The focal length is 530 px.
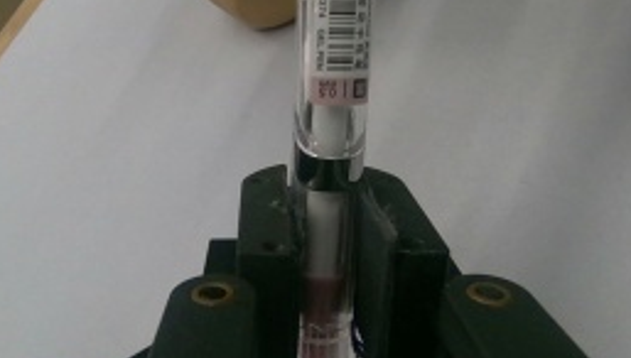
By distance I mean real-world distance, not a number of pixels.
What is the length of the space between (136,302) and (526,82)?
14.3 cm

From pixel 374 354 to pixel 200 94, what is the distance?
16.9cm

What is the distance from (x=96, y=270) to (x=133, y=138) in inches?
2.55

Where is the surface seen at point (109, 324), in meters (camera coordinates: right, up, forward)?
(-0.073, -0.052, 0.181)

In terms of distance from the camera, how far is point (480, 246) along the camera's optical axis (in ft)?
0.46

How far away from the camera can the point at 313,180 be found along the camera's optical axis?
9.0 centimetres

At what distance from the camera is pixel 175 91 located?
9.36 inches

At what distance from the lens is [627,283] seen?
0.395 feet

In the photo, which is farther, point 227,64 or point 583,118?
point 227,64

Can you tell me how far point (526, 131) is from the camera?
0.494ft

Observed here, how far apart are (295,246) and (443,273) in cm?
2.2

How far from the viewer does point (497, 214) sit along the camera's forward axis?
14.1cm

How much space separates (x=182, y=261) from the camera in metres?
0.18

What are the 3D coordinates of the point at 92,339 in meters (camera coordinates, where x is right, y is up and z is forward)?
(-0.080, -0.057, 0.181)

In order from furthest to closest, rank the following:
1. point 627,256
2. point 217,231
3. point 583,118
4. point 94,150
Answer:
point 94,150
point 217,231
point 583,118
point 627,256

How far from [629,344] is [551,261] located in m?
0.02

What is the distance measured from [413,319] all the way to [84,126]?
22.7 centimetres

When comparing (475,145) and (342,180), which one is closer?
(342,180)

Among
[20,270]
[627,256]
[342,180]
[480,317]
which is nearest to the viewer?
[480,317]

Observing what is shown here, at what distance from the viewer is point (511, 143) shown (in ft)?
0.49

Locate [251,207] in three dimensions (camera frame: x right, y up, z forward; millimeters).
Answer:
(-11, -5, 91)

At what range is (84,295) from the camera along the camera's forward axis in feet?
0.64

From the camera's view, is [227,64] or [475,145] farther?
[227,64]
